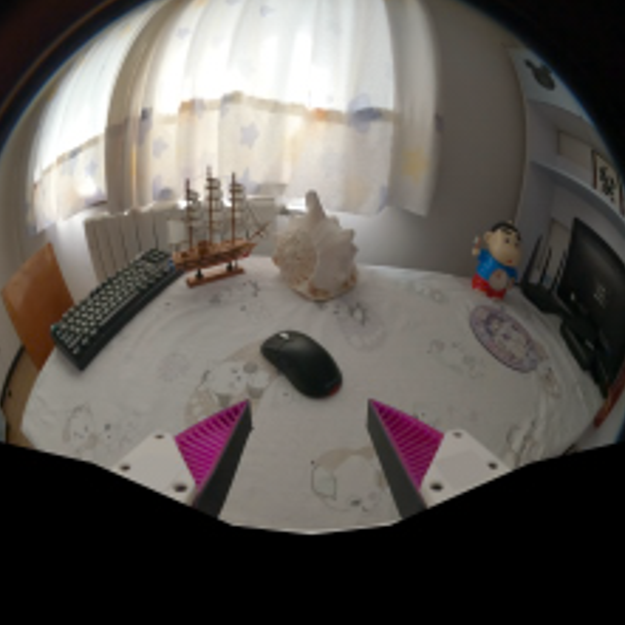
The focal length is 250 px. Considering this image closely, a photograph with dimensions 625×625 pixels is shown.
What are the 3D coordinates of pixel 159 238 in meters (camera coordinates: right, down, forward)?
(-0.527, -0.253, 0.708)

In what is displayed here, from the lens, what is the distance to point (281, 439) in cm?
24.9

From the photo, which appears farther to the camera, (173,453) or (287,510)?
(287,510)

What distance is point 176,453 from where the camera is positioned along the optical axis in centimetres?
8.0

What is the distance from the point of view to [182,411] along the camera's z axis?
0.830 ft

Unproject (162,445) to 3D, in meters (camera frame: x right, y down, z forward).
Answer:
(-0.067, 0.060, 0.083)

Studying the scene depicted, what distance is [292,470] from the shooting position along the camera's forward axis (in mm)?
219

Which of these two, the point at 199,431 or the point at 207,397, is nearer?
the point at 199,431

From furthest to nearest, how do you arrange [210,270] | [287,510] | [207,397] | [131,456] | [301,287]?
[210,270] → [301,287] → [207,397] → [287,510] → [131,456]

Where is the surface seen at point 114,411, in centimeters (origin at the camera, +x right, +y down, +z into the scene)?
(-25.6, 12.9, 21.9)

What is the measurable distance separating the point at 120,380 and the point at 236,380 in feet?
0.587

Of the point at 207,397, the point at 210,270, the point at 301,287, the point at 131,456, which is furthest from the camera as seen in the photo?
the point at 210,270

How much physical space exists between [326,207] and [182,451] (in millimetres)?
710

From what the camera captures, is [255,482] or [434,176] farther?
[434,176]

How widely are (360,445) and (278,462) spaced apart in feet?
0.309

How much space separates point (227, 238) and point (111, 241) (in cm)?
65.2

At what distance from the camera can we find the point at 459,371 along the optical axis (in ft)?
1.161

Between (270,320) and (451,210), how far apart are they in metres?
0.776

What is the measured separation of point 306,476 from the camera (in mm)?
215

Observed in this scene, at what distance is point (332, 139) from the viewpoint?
21.95 inches

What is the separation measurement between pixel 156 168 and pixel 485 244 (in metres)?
1.064

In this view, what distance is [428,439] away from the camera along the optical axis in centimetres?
9.6

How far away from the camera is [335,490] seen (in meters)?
0.204
